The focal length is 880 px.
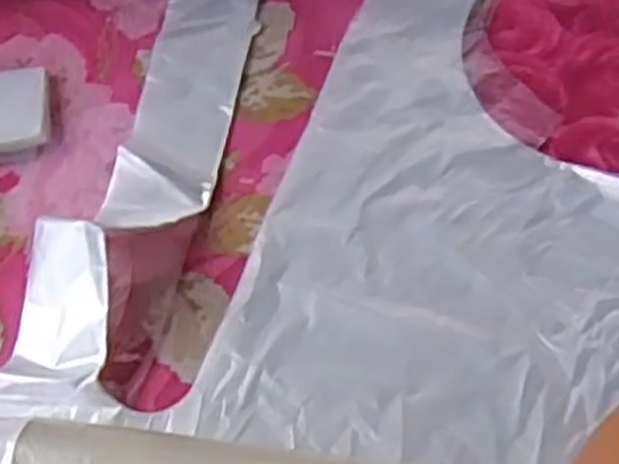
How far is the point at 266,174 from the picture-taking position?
0.487m

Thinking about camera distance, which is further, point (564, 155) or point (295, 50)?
point (295, 50)

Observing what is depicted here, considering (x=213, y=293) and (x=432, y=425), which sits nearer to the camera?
(x=432, y=425)

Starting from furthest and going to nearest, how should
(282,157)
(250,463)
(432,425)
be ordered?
(282,157) → (432,425) → (250,463)

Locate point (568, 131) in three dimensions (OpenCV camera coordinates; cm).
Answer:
(14.3, -5.5, 48.4)

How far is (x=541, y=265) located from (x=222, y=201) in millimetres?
172

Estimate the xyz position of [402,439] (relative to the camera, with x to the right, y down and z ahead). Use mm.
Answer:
(42, 95, 399)

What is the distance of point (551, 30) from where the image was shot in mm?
532

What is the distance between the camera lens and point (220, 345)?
0.431m

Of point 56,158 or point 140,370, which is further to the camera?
point 56,158

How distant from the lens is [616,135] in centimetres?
48.2

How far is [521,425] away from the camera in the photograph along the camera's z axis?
39.5 centimetres

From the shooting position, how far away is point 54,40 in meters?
0.555

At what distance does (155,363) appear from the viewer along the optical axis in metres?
0.431

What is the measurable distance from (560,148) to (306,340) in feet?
0.581

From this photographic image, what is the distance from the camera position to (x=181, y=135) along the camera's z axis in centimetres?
49.9

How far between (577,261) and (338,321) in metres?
0.124

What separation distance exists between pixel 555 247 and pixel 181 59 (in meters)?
0.249

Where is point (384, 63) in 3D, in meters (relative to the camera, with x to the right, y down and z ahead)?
(0.044, -0.099, 0.518)

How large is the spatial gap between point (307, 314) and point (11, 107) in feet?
0.724

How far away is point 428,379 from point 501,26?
234 mm

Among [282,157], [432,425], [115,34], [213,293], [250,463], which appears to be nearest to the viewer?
[250,463]

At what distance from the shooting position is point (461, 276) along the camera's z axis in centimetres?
44.2
